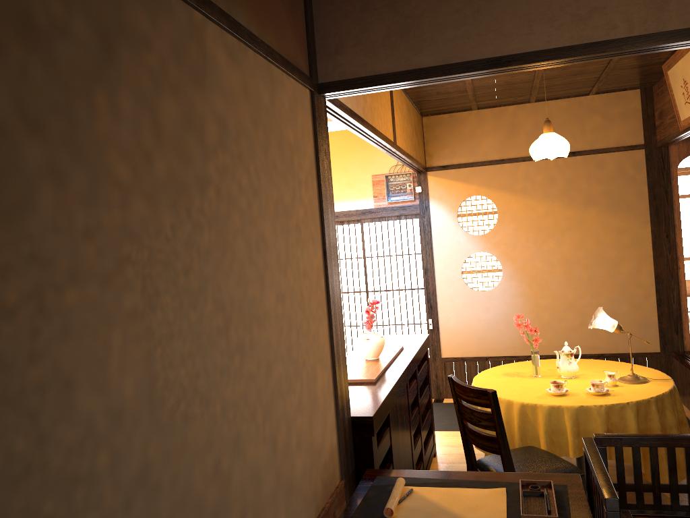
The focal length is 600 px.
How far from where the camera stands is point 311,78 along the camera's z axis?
256cm

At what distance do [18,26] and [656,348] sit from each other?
20.5ft

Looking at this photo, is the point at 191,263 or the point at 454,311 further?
the point at 454,311

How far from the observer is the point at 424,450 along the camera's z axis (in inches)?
171

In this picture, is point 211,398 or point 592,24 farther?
point 592,24

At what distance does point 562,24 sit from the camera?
2.40 meters

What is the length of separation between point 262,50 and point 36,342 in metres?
1.35

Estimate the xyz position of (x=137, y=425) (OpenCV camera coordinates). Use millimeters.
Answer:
(-429, 380, 1232)

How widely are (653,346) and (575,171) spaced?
1.89 m

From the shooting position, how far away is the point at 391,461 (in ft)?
10.4

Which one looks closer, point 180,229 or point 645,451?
point 180,229

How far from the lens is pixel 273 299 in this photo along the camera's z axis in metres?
2.00

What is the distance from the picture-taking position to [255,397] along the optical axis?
180 cm

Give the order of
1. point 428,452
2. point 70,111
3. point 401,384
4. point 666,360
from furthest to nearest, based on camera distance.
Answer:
point 666,360 > point 428,452 > point 401,384 > point 70,111

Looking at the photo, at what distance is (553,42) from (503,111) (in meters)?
3.92

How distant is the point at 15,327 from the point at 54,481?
0.28 m

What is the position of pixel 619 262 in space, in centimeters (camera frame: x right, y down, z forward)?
(274, 20, 595)

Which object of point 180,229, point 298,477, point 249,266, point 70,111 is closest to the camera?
point 70,111

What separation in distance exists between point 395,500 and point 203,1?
181 centimetres

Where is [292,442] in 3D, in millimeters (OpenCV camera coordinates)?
(-183, 694, 2065)

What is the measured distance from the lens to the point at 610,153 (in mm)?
5951

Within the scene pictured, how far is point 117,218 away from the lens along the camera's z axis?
1.22 metres

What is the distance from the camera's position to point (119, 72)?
127 cm
